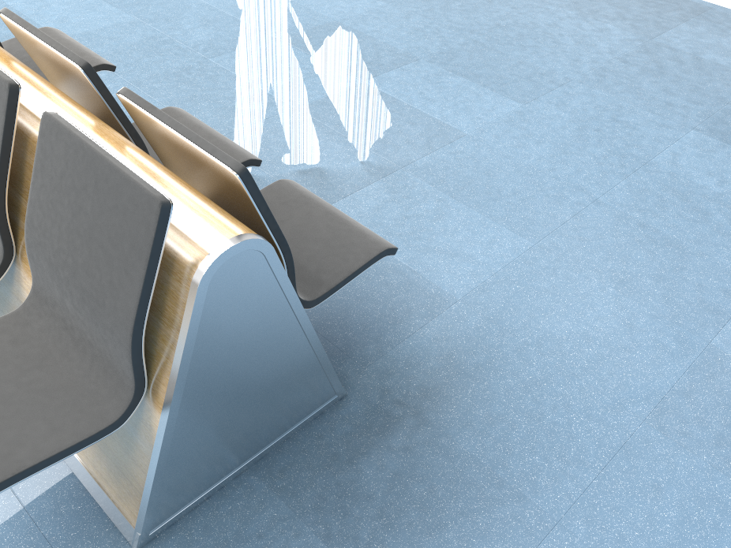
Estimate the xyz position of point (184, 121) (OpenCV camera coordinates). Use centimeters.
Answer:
(-67, -56, 258)

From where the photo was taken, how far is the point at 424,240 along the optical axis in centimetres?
280

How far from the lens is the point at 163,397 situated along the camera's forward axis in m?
1.59

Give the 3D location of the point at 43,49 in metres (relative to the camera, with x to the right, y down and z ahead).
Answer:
(-0.90, -0.63, 1.97)

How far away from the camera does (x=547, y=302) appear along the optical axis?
2555 millimetres

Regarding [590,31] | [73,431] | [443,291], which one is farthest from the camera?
[590,31]

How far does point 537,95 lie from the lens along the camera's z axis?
3838 mm

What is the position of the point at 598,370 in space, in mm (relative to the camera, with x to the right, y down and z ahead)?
(775, 320, 2316)

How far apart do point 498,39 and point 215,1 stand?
6.14 feet

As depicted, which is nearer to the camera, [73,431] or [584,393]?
[73,431]

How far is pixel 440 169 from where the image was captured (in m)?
3.21

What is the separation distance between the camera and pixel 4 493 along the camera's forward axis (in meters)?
1.87

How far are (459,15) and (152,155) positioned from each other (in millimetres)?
2960

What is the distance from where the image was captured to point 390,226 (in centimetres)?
285

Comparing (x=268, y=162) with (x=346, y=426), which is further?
(x=268, y=162)

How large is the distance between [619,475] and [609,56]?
3.12m

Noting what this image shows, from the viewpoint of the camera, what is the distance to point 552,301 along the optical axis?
8.40ft

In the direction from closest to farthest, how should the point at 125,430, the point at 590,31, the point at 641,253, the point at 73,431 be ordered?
the point at 73,431
the point at 125,430
the point at 641,253
the point at 590,31

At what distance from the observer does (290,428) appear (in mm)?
2030

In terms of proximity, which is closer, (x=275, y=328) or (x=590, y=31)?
(x=275, y=328)

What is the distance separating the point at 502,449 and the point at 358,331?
0.63 metres

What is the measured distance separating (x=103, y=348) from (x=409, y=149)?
2020 millimetres

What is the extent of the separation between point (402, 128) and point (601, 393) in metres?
1.76
